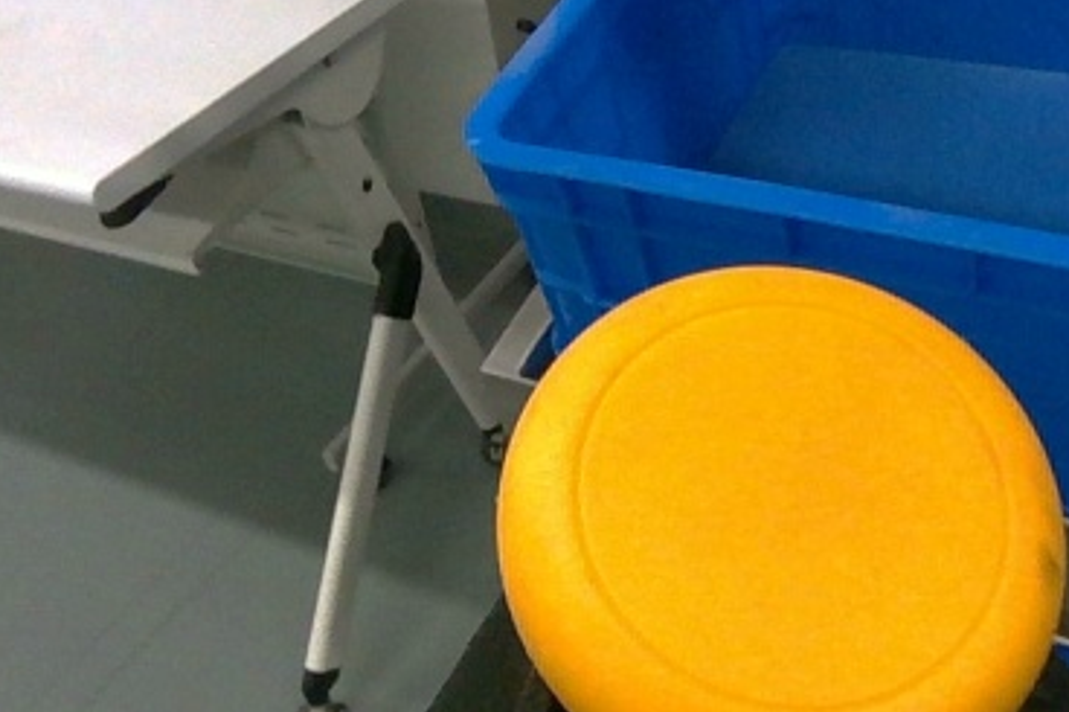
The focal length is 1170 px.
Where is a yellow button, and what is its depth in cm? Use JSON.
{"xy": [782, 521], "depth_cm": 7.2}
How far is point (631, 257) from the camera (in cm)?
48.2
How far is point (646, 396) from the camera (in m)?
0.078
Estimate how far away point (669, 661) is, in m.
0.067
